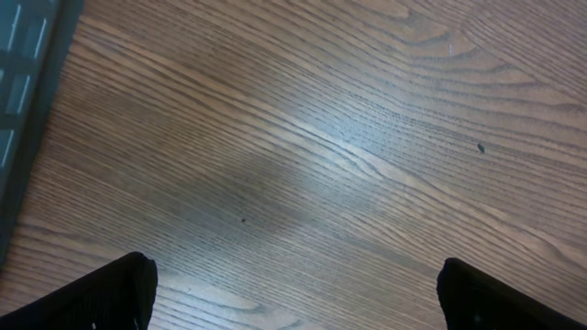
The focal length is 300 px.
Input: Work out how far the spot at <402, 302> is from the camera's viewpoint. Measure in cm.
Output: approx. 27.7cm
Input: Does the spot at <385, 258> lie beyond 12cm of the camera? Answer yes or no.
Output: yes
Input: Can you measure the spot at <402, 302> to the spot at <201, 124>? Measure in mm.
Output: approx. 242mm
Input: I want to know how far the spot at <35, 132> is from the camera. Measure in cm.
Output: approx. 23.0cm
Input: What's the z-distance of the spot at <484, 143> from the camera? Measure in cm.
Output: approx. 26.6cm
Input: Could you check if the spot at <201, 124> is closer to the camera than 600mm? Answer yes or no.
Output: yes
